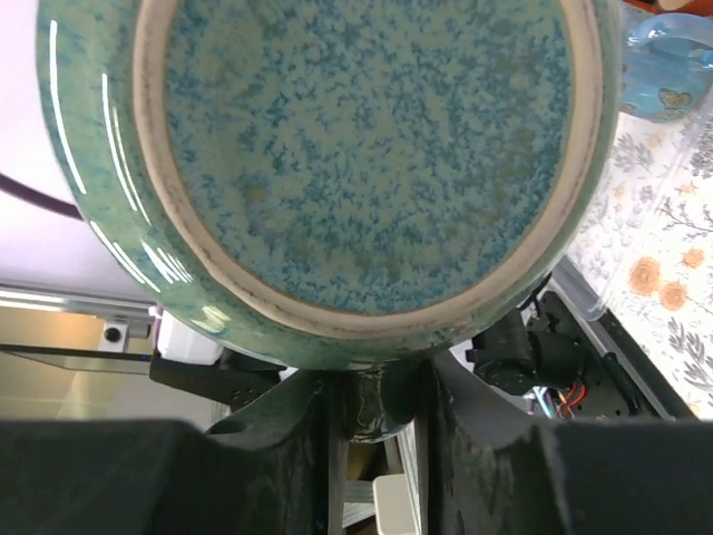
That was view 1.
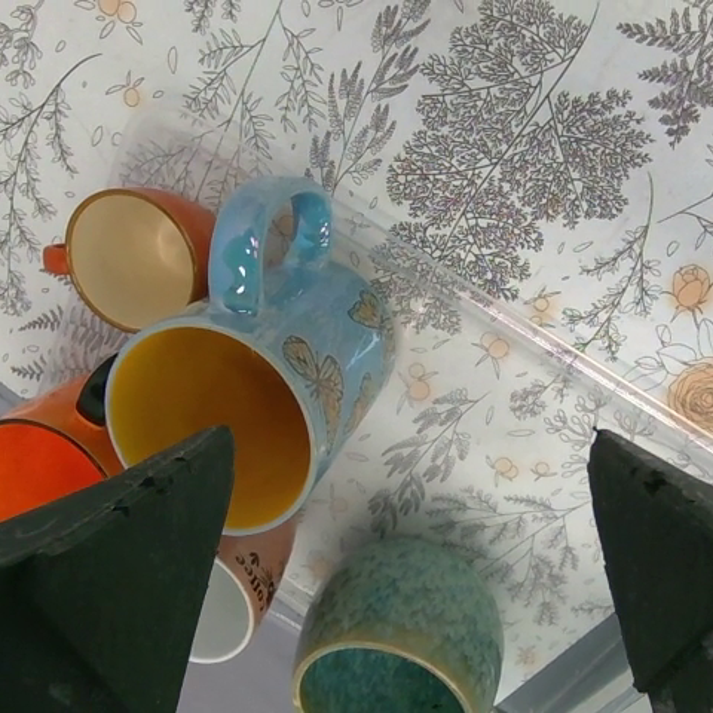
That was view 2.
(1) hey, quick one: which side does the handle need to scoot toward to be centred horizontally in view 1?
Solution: left
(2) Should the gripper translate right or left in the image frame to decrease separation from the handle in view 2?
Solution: left
